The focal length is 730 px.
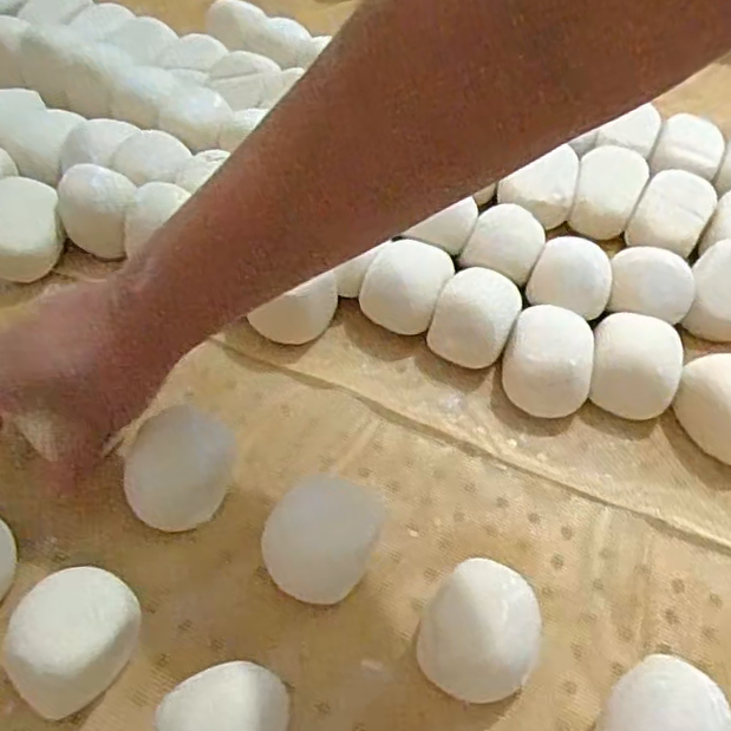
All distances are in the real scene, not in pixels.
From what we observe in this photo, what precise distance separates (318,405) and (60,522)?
165mm

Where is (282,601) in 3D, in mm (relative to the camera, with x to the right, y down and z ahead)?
(-44, 125, 383)

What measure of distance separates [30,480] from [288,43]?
0.423 m

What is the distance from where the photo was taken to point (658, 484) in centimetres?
44.6

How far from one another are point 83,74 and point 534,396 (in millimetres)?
428

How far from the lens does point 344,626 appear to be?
0.378m

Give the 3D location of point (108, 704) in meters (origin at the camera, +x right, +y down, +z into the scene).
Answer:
(-0.125, 0.165, 0.346)

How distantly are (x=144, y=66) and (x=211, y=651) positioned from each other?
450 mm

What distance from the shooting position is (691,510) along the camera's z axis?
439 millimetres

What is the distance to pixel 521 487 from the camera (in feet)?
1.441

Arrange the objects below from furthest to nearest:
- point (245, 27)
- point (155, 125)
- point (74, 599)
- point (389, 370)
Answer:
point (245, 27), point (155, 125), point (389, 370), point (74, 599)

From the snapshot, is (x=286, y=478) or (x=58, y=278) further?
(x=58, y=278)

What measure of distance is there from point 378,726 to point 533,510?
0.152 m

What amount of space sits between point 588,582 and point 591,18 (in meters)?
0.288

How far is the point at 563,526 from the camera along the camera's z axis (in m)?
0.427

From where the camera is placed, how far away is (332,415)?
460 mm

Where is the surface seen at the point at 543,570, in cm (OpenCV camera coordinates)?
(9.9, 11.5, 40.9)

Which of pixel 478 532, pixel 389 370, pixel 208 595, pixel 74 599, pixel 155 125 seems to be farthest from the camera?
pixel 155 125

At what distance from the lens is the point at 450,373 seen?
0.487 metres

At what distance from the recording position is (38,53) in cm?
59.0

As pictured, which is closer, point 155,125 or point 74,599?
point 74,599

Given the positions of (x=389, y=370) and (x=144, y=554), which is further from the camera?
(x=389, y=370)

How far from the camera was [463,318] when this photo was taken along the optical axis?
470 millimetres
